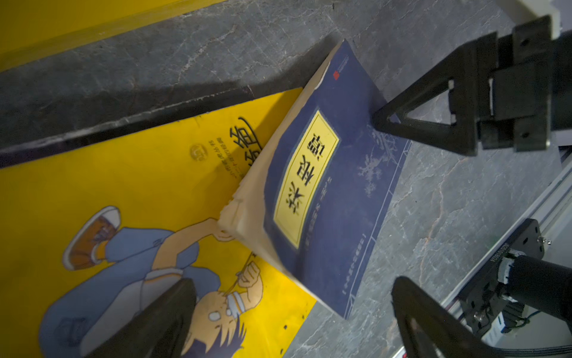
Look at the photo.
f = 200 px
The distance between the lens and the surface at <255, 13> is 17.3 centimeters.
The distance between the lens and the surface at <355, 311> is 21.6 centimeters.
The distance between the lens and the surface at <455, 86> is 13.2 centimeters.
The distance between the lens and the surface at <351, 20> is 20.5 centimeters.
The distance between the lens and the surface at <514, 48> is 11.2 centimeters.
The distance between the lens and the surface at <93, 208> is 9.1 centimeters.
